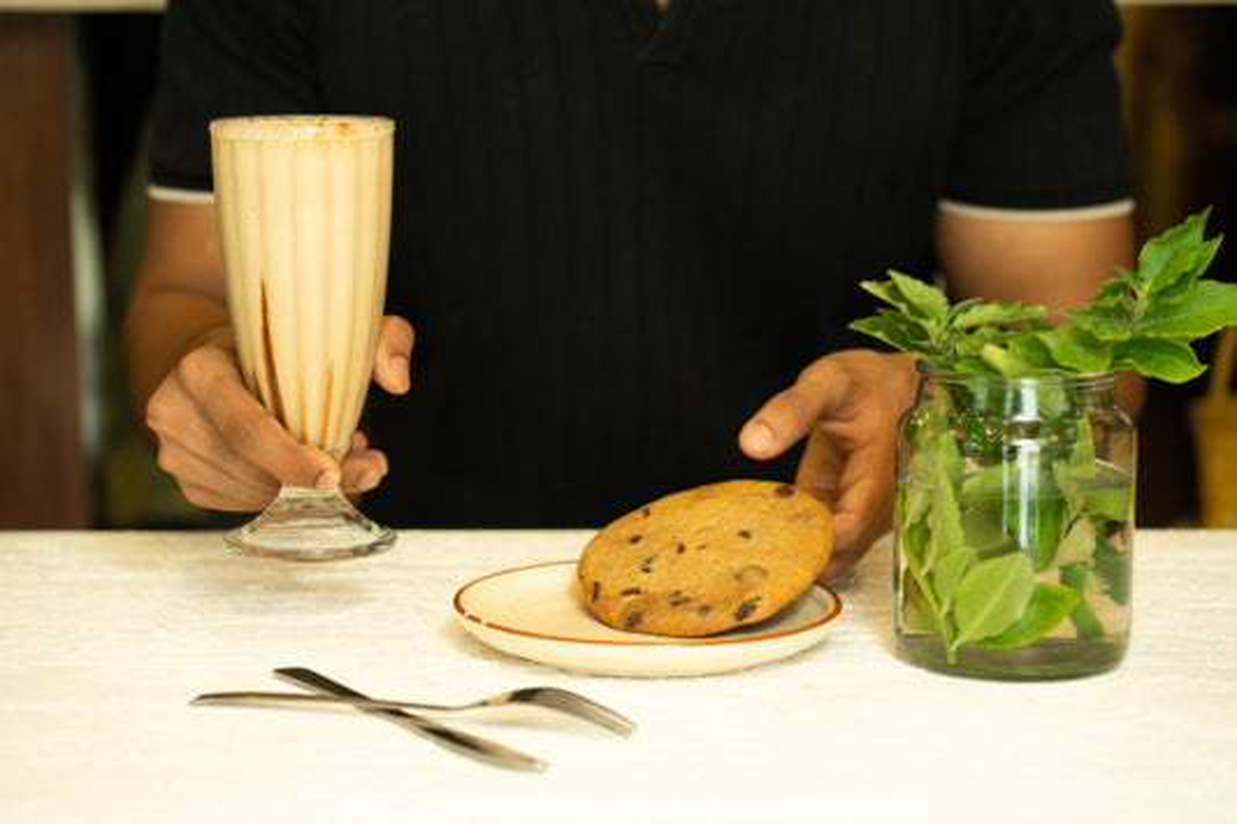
Can the hand, opened 0.13 m, get around the glass jar? Return a boolean.

true

Give an estimate of the overall length of the tall glass seen at (305,300). Use metres.

0.198

longest dimension the fork
Use metres.

0.172

